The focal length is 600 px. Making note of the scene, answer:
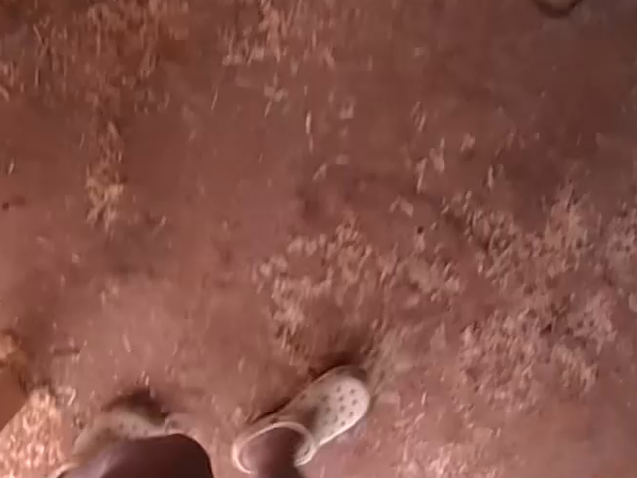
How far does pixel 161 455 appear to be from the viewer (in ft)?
1.75

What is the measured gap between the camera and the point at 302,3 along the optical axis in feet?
3.25

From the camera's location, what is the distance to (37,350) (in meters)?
0.96

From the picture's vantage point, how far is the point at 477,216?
3.534 feet

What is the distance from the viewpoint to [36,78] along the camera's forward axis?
912 millimetres

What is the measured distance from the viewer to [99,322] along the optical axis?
3.180 feet

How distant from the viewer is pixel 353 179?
1.04 meters

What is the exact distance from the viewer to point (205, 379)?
101.4cm
